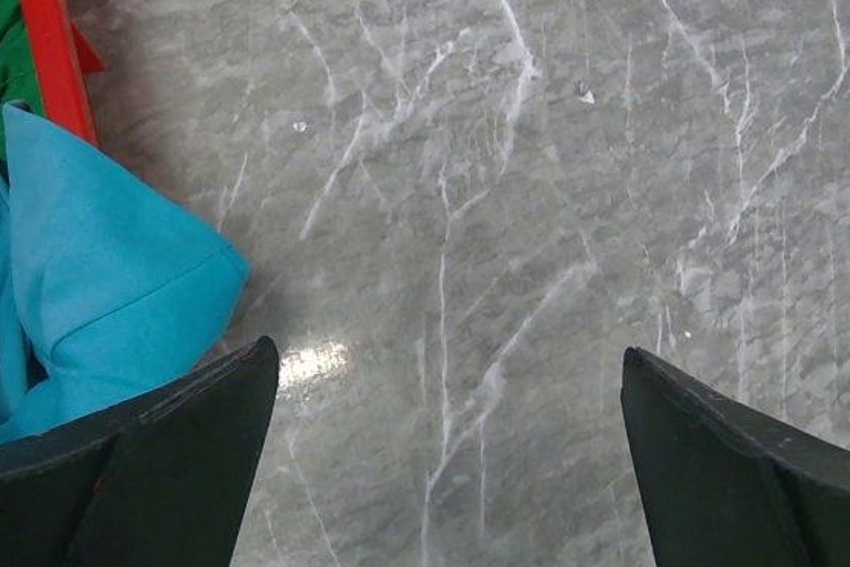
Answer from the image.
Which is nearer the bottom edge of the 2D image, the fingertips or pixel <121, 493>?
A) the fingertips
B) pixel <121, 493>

B) pixel <121, 493>

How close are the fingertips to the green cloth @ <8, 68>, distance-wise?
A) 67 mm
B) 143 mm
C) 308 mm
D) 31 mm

C) 308 mm

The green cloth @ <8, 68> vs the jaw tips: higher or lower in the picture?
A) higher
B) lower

A) higher

